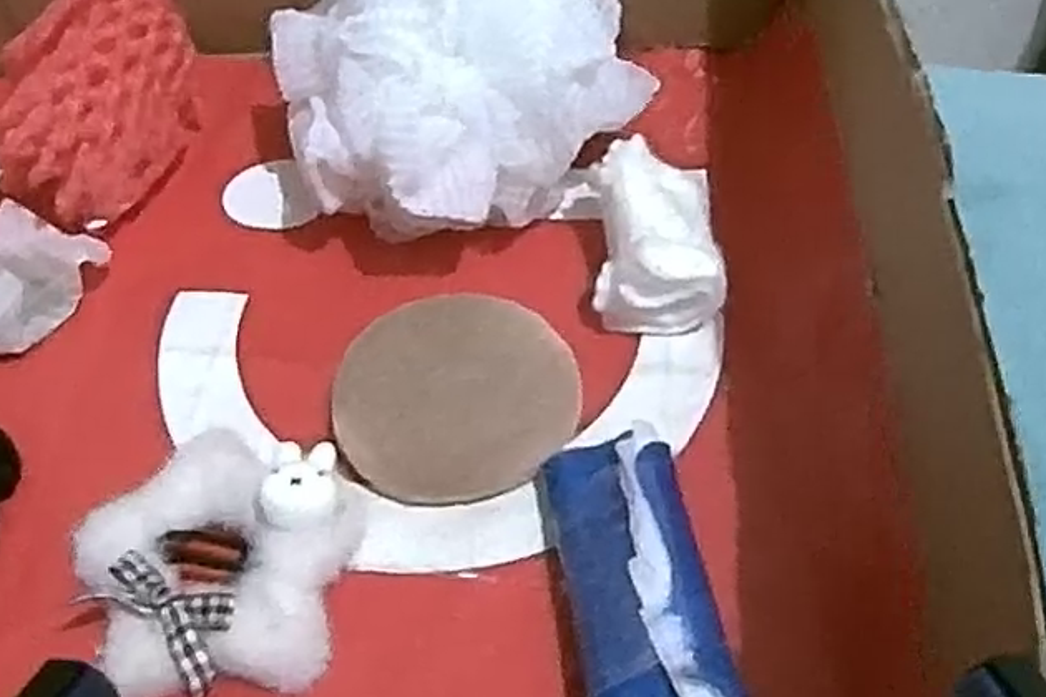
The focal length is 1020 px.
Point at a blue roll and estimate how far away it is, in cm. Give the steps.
Pixel: (646, 631)
Endpoints: (574, 640), (721, 617)
Size in the image = sqrt((721 - 574)**2 + (640 - 617)**2) = 149 px
Real size ~ 2.7 cm
Distance = focal length * real size / size in the image = 1020 * 2.7 / 149 = 18.5 cm
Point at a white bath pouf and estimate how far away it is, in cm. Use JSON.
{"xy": [449, 100], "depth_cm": 22.9}
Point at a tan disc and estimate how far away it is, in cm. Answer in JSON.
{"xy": [457, 397], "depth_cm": 21.9}
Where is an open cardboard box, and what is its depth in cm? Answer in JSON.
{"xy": [947, 289], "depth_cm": 15.3}
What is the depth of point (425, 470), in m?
0.211
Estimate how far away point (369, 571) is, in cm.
20.0
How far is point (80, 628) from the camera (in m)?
0.192
